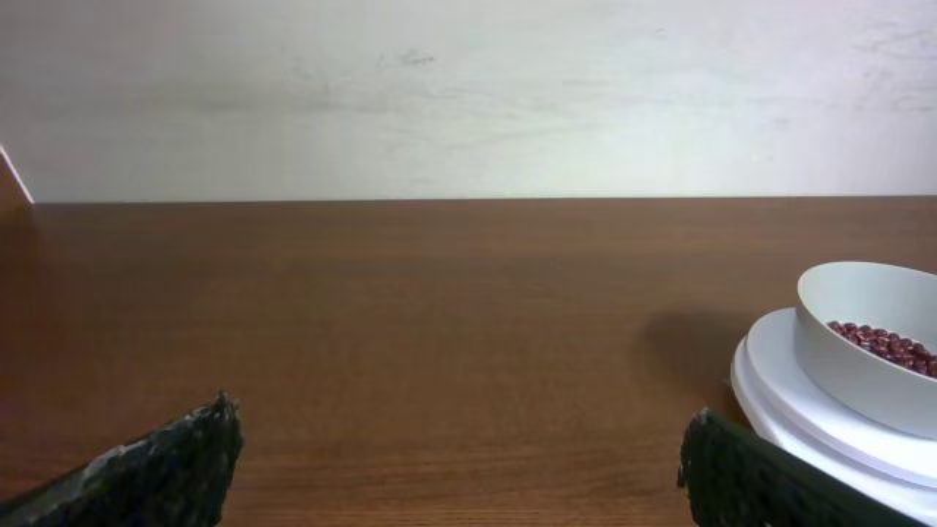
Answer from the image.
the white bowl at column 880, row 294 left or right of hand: right
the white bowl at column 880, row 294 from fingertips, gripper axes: right: 10.9 inches, down: 3.3 inches and forward: 8.0 inches
